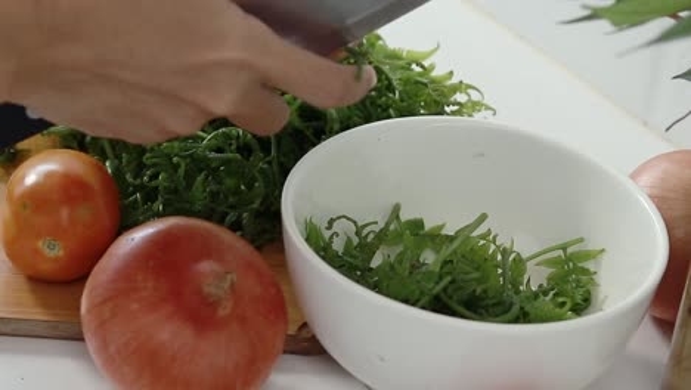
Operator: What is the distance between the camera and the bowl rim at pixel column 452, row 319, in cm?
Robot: 53.0 centimetres
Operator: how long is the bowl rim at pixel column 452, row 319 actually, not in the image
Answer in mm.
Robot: 150 millimetres
